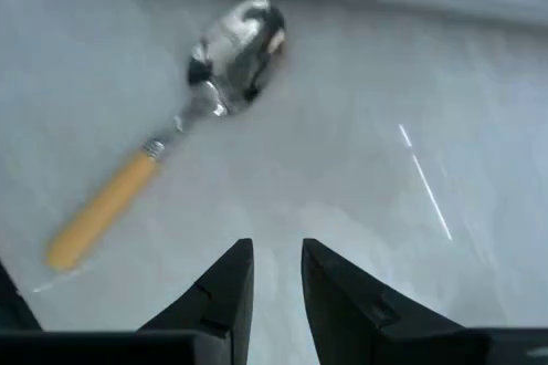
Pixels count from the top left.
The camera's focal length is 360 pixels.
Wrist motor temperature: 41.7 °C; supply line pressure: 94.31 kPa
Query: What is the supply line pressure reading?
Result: The supply line pressure is 94.31 kPa.
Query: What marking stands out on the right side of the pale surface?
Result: There is a thin, bright white streak.
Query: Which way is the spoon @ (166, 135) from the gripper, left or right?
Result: left
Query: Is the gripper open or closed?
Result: The gripper is open, with a gap between its jaws.
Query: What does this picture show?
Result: A shiny spoon with a yellowish handle lies on a pale grey surface, with the dark jaws of a gripper at the bottom of the view.
